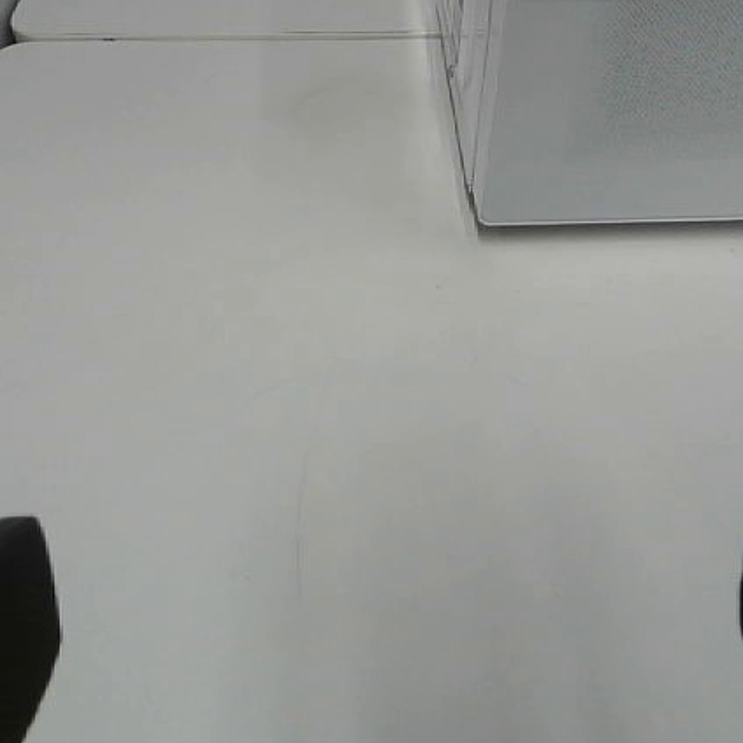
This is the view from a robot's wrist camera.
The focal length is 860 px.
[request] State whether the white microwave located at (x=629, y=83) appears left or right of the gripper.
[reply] Easy: right.
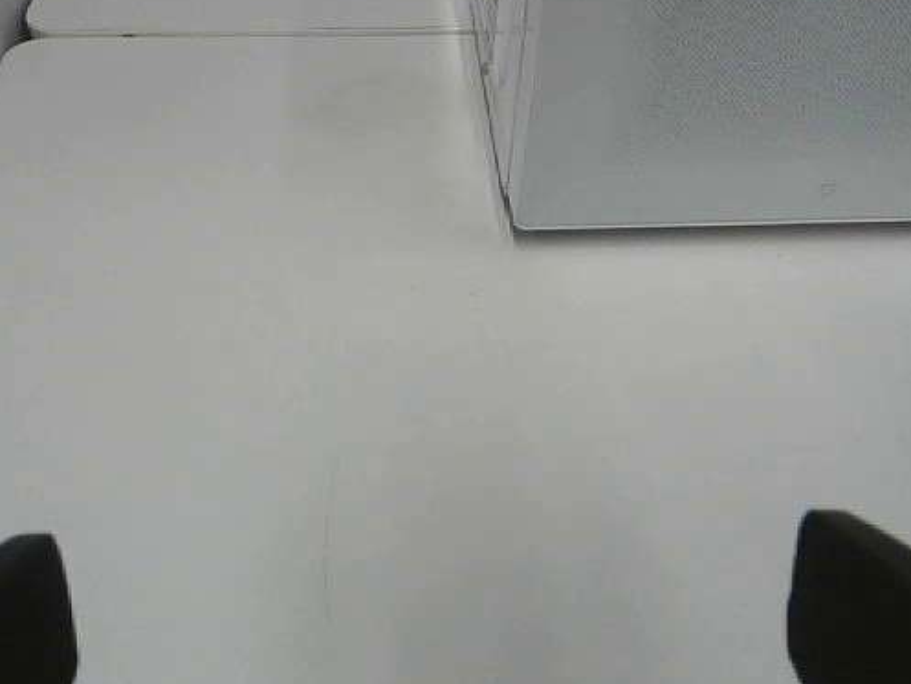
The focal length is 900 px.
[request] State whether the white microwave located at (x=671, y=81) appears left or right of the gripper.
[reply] Easy: right.
